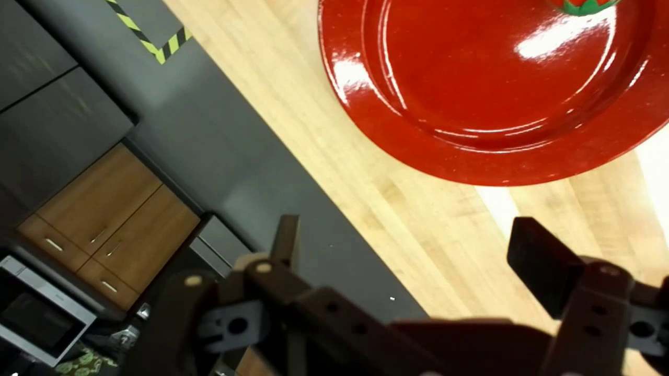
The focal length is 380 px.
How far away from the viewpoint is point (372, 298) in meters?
2.710

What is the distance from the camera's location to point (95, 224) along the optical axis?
2.155 metres

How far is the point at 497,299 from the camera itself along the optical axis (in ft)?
1.681

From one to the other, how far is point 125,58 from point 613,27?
219.1 cm

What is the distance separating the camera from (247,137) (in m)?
2.029

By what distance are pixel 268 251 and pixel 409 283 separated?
233.7 centimetres

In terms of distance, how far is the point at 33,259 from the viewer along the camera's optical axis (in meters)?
1.934

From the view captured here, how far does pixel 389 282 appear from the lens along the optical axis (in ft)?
8.173

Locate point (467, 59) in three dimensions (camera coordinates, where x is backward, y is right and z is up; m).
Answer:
(-0.305, 0.105, 0.103)

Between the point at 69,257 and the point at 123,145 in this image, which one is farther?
the point at 123,145

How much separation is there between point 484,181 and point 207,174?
7.399 ft

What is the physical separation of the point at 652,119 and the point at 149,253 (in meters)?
2.510

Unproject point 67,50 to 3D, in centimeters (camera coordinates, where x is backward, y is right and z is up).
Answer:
(-207.6, -144.7, 74.9)

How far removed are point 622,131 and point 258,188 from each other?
214.1cm

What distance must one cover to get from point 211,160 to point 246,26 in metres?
2.035

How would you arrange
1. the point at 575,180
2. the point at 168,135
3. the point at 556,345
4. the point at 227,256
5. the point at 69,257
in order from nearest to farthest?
the point at 556,345
the point at 575,180
the point at 69,257
the point at 168,135
the point at 227,256

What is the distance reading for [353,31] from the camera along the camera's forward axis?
310 millimetres

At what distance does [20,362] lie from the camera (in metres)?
2.005

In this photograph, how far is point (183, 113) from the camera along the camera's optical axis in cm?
209.0

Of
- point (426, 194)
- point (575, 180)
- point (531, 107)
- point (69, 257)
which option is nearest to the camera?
point (531, 107)

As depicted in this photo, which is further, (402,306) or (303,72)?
(402,306)

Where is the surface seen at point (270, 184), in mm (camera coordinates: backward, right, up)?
(-2238, -375, 26)

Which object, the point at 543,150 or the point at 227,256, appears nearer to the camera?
the point at 543,150
